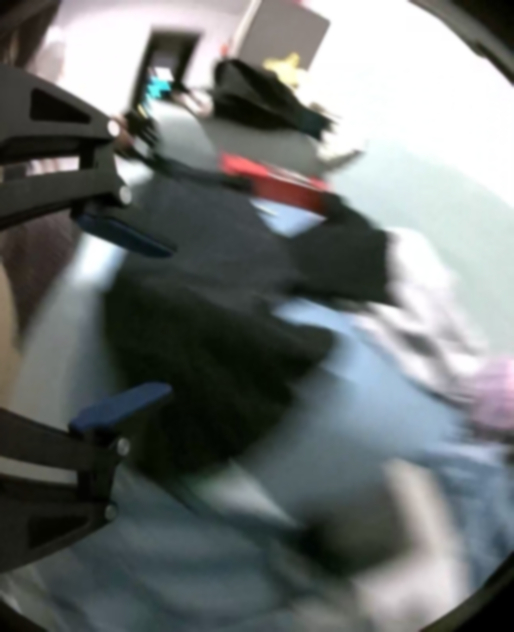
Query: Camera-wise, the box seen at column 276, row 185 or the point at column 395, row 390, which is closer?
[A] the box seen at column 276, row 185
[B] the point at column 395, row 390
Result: [B]
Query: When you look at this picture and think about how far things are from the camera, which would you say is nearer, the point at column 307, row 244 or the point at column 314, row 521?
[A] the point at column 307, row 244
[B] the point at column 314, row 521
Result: [B]
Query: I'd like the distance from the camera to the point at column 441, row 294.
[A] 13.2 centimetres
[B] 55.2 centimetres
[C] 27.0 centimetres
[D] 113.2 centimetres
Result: [C]
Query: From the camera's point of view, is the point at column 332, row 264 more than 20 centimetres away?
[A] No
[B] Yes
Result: [B]
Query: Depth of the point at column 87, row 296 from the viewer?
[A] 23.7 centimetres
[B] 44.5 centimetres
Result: [A]
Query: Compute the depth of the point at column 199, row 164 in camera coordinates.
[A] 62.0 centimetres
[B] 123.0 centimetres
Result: [A]
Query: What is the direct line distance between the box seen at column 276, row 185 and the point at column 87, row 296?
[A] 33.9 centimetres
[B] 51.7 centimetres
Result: [B]
